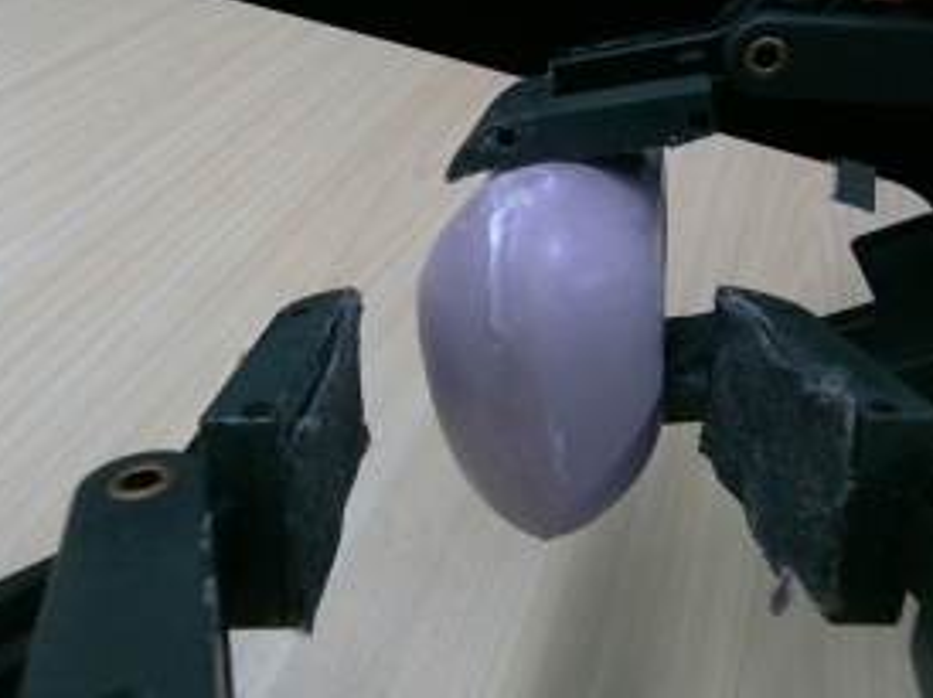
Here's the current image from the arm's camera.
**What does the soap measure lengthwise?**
0.041m.

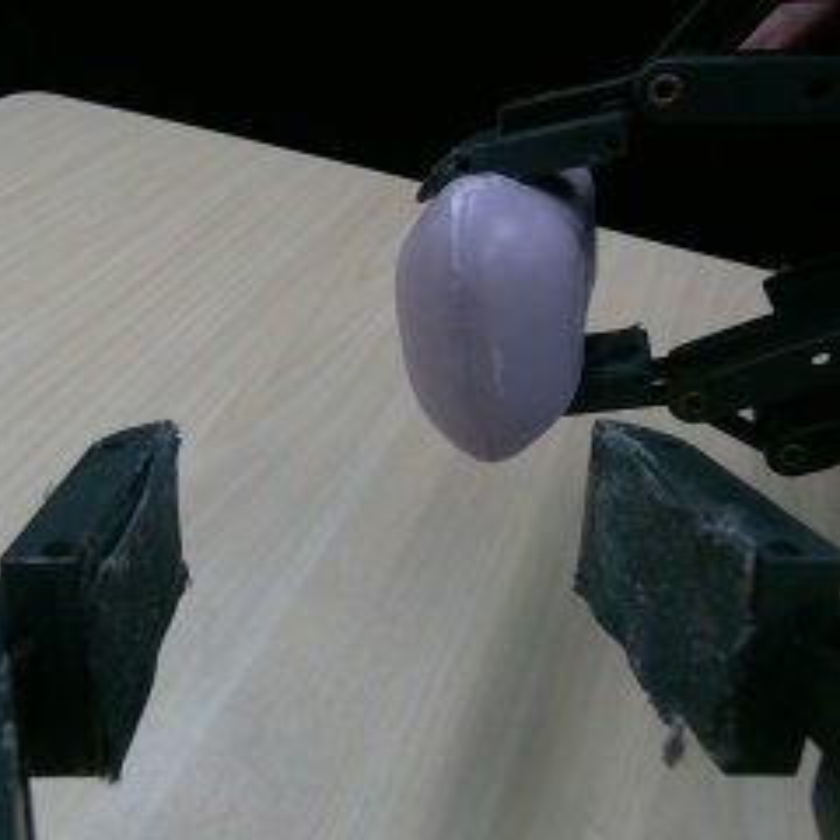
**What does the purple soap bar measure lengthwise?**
0.049m.

